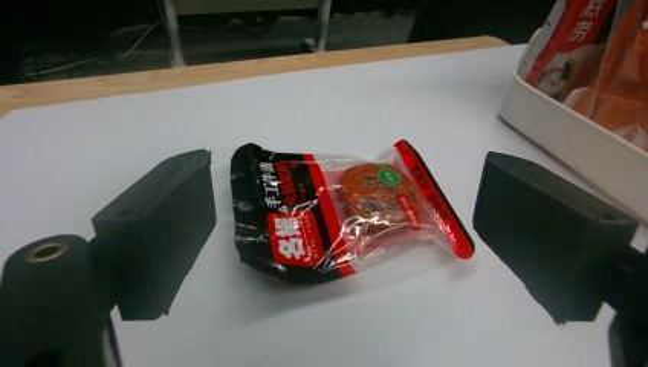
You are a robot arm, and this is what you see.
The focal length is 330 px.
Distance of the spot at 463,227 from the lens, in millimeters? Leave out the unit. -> 227
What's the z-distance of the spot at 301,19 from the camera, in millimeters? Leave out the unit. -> 2189
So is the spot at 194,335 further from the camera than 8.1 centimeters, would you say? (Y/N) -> Y.
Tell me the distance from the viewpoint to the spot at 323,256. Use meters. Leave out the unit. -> 0.202
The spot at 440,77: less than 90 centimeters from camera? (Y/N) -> Y.
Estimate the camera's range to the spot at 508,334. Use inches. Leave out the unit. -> 7.7
